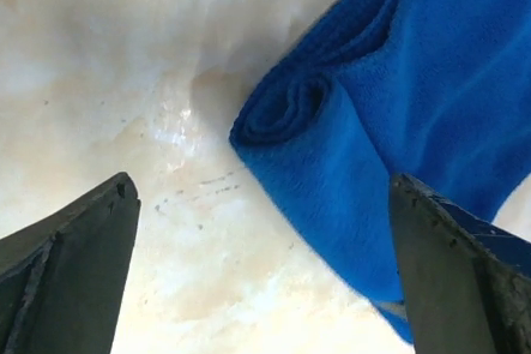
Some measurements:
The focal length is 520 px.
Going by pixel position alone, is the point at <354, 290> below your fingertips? yep
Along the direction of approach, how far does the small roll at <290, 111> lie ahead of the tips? 0.04 m
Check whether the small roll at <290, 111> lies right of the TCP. yep
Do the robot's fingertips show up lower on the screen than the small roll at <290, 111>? yep
